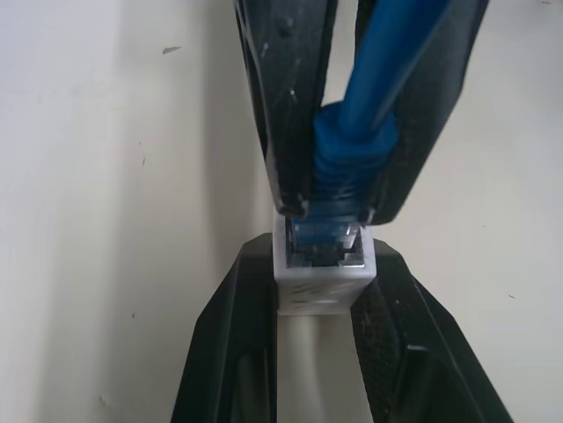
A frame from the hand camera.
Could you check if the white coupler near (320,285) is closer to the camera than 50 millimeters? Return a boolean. false
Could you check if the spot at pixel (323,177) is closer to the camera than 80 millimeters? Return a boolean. true
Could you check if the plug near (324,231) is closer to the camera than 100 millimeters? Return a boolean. true
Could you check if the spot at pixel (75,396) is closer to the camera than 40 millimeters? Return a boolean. false
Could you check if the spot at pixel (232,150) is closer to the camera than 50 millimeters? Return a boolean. false
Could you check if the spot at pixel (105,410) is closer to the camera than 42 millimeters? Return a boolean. false
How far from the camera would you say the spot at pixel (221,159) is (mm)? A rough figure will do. approx. 119 millimeters
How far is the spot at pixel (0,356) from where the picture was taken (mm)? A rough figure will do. approx. 91 millimeters
